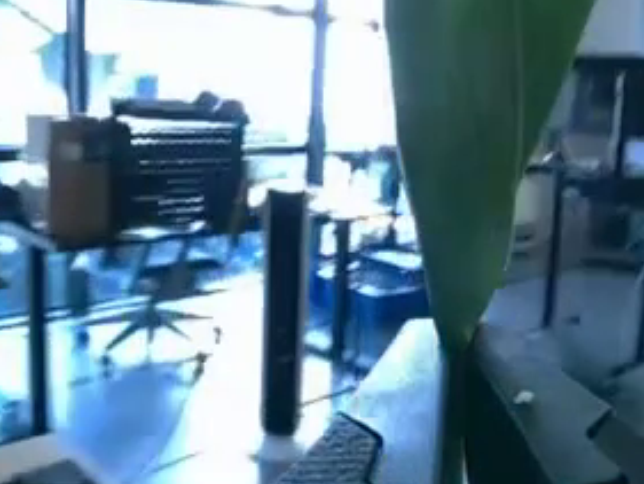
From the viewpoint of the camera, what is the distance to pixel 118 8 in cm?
395.8

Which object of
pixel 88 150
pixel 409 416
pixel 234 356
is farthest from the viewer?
pixel 234 356

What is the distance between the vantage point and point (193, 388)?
323.7cm

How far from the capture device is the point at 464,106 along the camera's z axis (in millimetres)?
101

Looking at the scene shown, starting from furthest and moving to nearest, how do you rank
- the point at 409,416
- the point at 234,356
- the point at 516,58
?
the point at 234,356, the point at 516,58, the point at 409,416

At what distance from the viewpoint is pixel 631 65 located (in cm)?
316.8

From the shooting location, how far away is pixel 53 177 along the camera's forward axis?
235.0 centimetres

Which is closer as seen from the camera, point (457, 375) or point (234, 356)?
point (457, 375)

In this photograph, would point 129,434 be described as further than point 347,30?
No

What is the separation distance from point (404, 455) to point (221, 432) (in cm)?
290.0

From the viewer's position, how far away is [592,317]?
13.916 feet

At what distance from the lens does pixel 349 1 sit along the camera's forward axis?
16.165 feet

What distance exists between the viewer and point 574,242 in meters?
4.356

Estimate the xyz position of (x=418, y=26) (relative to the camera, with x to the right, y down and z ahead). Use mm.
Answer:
(13, -29, 100)

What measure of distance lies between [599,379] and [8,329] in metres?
2.795

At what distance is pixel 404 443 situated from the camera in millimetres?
69

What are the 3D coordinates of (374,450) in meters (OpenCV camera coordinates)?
(0.005, 0.019, 0.068)

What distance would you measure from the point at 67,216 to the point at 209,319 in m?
1.636

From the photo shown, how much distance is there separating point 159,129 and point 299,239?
59.6 cm

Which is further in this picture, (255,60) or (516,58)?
(255,60)

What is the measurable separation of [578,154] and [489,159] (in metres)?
3.565

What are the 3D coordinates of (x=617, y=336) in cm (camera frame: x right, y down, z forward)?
(162.5, 51.7, 397.1)

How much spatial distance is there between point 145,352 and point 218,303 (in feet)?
1.576
